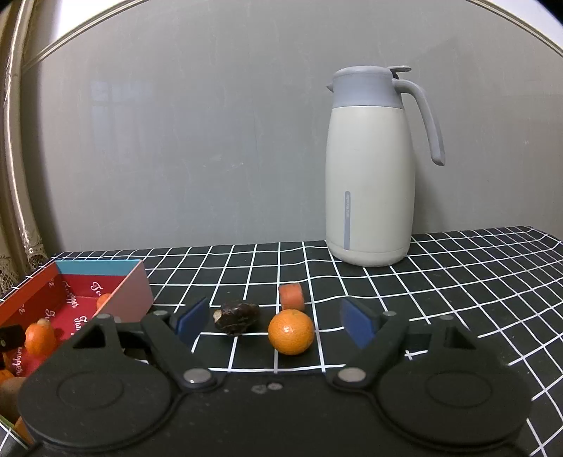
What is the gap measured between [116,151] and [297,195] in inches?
14.48

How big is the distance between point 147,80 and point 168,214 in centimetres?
26.8

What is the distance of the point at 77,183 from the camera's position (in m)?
0.46

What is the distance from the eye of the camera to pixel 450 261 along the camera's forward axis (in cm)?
31.8

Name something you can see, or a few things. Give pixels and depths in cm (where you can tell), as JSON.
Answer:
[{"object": "mandarin", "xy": [291, 332], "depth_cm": 19.6}, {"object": "red box", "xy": [46, 295]}, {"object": "black grid tablecloth", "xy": [457, 281], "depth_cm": 27.2}, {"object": "dark date", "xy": [236, 315], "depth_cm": 22.1}, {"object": "cream thermos jug", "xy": [369, 175], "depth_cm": 29.1}, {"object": "carrot chunk", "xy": [291, 297], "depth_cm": 24.7}]

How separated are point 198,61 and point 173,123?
123mm

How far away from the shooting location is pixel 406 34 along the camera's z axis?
319 millimetres

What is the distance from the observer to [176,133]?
415mm

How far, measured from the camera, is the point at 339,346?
0.687ft

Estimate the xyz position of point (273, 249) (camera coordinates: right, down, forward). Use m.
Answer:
(-0.003, 0.019, 0.414)

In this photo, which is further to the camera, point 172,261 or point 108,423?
point 172,261

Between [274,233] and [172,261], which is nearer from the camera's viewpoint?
[172,261]

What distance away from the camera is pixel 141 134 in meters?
0.42

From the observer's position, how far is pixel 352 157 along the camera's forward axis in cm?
29.5

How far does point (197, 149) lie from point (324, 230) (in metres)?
0.27

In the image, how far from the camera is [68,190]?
46.5 centimetres

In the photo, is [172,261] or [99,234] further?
[99,234]

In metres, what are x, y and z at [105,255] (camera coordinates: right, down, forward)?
(-0.329, 0.036, 0.430)
